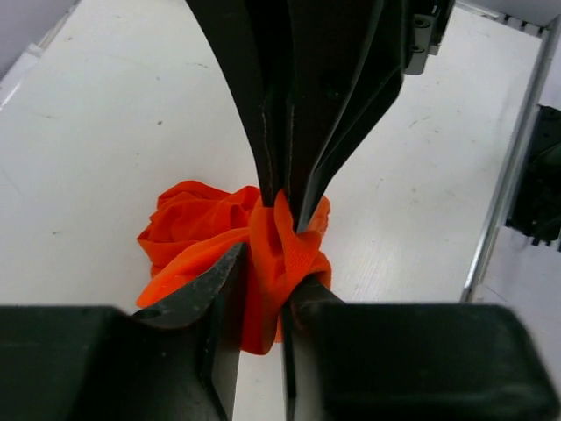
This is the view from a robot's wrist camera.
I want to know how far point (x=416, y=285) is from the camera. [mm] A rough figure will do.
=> 456 mm
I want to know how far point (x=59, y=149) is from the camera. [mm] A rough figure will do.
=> 487 mm
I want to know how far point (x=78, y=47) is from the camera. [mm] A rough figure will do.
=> 525 mm
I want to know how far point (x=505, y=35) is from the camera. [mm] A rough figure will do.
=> 547 mm
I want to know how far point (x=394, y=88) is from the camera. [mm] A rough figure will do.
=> 133 mm
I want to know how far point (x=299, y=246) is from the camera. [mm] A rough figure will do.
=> 121 mm
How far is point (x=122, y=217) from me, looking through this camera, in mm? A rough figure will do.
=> 466 mm
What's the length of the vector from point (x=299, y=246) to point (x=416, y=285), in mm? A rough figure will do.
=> 390 mm
